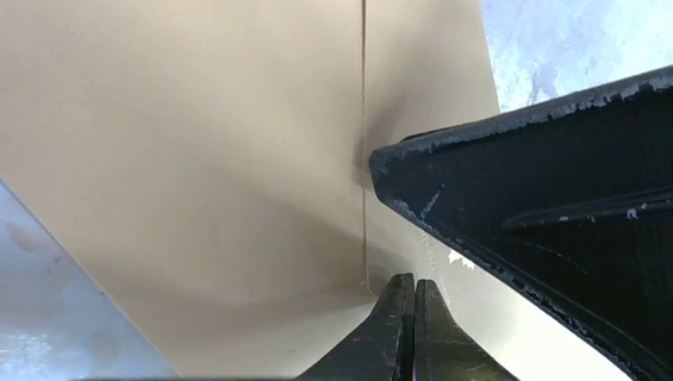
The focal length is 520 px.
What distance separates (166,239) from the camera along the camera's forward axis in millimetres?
114

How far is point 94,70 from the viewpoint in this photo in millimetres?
99

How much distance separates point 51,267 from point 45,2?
0.156 feet

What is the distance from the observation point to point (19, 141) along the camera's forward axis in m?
0.097

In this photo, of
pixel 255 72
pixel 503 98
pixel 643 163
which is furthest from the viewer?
pixel 503 98

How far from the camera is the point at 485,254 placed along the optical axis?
0.112 meters

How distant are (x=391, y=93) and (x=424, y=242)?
0.153 ft

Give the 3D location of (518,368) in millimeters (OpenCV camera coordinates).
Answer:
(75, 73, 200)

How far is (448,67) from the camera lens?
13.5 centimetres

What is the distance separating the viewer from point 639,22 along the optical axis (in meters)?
0.169

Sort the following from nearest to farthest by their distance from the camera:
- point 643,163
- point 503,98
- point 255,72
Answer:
point 643,163, point 255,72, point 503,98

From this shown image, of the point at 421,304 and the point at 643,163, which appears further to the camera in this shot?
the point at 421,304

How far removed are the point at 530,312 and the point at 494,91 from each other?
94mm

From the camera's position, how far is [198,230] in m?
0.117

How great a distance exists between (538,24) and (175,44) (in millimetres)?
101

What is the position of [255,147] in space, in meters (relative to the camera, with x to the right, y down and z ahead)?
(-0.017, -0.009, 0.117)

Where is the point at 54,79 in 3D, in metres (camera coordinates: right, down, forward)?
(-0.048, -0.019, 0.097)

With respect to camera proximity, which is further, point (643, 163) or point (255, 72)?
point (255, 72)

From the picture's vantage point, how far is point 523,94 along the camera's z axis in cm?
15.3

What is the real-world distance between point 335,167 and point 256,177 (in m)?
0.020

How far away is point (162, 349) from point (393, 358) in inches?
2.43

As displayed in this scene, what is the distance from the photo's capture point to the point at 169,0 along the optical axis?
0.101m
